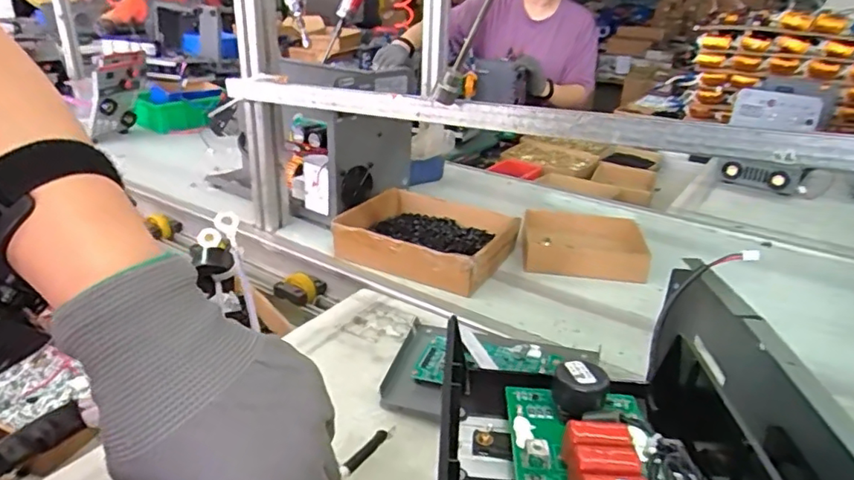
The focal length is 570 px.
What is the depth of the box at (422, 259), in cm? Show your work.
Edge pixels: (336, 216), (504, 260)
True span ~ 25.7 cm
Span in the image = sqrt((504 - 336)**2 + (260 - 216)**2) = 174 px
Distance = focal length * true span / span in the image = 570 * 25.7 / 174 = 84.2 cm
